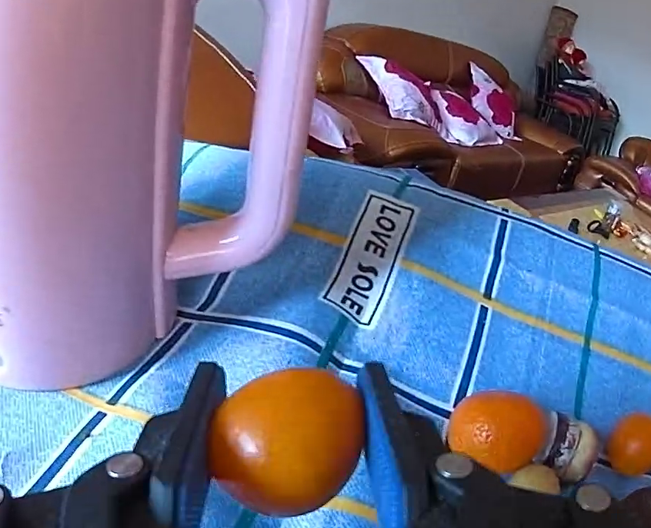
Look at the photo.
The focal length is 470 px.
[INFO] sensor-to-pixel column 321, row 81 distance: 219 cm.
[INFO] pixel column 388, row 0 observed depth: 256 cm.
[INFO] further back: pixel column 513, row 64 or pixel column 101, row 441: Pixel column 513, row 64.
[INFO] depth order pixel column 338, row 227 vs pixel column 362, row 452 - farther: Pixel column 338, row 227.
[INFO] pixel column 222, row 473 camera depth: 9 cm.
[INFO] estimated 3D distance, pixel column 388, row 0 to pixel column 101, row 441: 297 cm.
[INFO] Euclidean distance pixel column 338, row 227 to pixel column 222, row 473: 22 cm.
